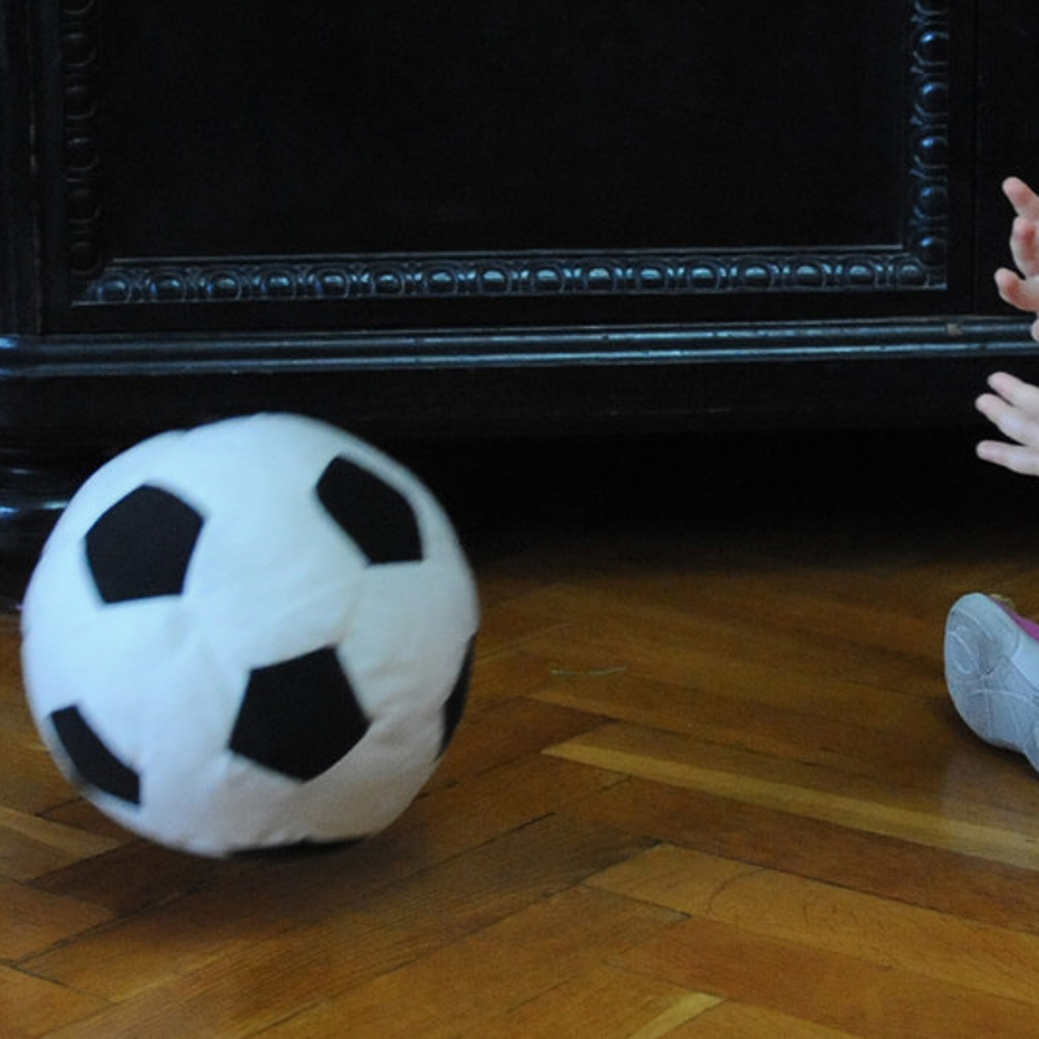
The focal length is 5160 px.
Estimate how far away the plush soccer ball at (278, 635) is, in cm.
208.7
